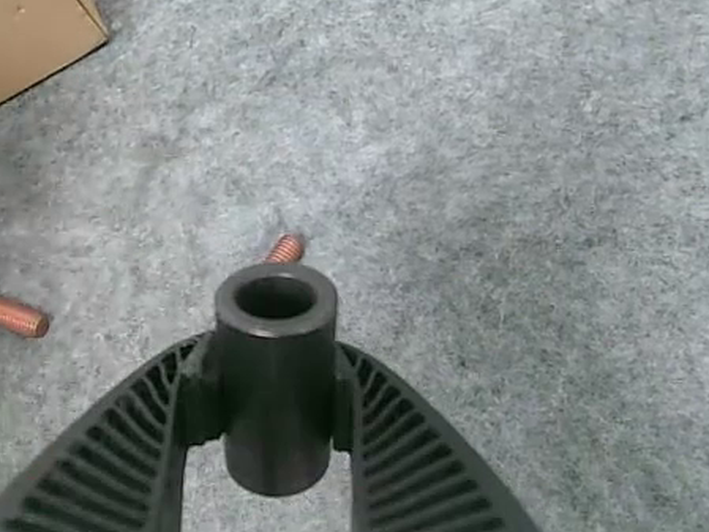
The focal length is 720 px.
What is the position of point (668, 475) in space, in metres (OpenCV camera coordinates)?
(0.085, 0.057, 0.207)

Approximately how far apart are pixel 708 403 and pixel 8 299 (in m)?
0.24

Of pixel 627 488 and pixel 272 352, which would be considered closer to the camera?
pixel 272 352

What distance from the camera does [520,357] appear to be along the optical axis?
225 mm

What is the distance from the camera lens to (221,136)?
27.4cm

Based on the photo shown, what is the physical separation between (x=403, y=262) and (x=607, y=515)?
94 mm

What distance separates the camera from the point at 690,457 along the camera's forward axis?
208 millimetres

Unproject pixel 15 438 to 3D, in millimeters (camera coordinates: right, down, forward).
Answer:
(-117, 59, 243)

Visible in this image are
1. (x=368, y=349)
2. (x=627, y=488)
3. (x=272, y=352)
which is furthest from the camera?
(x=368, y=349)

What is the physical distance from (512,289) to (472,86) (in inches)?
3.09

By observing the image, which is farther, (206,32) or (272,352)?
(206,32)

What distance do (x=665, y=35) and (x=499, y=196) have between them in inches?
3.27

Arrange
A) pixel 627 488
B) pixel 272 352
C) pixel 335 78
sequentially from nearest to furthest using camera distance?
pixel 272 352, pixel 627 488, pixel 335 78

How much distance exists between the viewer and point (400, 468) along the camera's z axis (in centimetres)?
9.9

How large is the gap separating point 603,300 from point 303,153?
4.48 inches

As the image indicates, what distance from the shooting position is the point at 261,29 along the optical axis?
0.949 ft

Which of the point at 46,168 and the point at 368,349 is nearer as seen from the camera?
the point at 368,349

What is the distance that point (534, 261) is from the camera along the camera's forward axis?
0.24m

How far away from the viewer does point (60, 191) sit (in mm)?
278

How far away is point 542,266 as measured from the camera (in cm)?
23.5

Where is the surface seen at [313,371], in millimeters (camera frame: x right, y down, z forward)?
(-7, 17, 116)

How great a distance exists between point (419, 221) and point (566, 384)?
0.227 ft

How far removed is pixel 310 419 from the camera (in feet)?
0.40
